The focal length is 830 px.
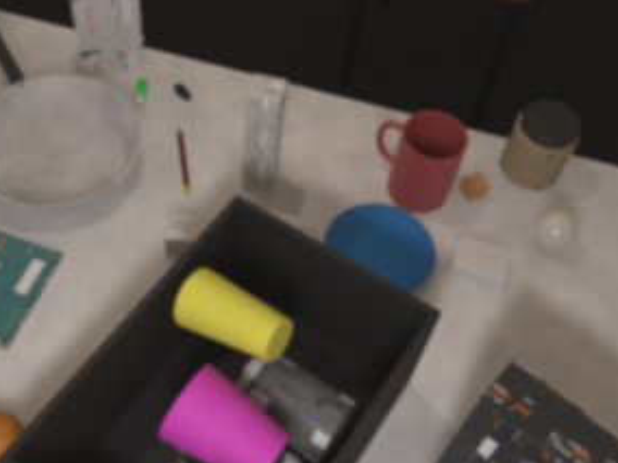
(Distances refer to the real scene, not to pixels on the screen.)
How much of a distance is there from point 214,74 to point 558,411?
0.749 metres

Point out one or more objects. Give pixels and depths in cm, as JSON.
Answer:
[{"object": "plate", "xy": [384, 244], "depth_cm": 111.2}, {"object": "pan", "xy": [48, 135], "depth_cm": 116.5}, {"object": "jar", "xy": [540, 144], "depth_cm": 112.3}]

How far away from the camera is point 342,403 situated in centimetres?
89.2

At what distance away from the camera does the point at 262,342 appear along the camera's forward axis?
31.83 inches

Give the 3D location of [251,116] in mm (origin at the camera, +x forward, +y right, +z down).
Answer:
(1027, -72, -142)

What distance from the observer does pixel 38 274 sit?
40.35 inches

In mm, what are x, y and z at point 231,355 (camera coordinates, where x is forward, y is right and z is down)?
(996, -94, 151)

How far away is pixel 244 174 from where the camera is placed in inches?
44.15

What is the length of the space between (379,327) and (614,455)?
286 millimetres

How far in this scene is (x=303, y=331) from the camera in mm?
1025

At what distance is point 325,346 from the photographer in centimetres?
101.6

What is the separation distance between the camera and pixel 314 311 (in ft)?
3.270

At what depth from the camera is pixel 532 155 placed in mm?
1139
